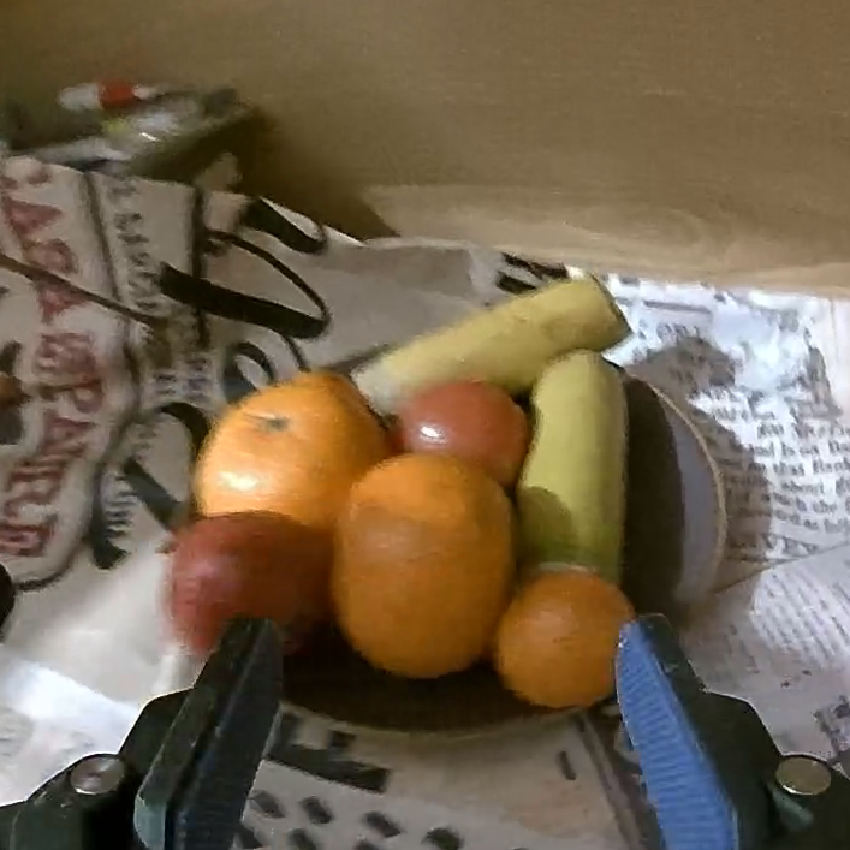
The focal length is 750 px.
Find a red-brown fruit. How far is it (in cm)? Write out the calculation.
Location: (475, 422)
Edge pixels: (405, 401), (528, 446)
Size in the image = sqrt((528 - 405)^2 + (446 - 401)^2) = 131 px
Actual size ≈ 4.5 cm
Distance = focal length * actual size / size in the image = 750 * 4.5 / 131 = 25.8 cm
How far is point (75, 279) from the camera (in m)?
0.318
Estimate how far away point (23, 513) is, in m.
0.304
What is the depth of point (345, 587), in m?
0.193
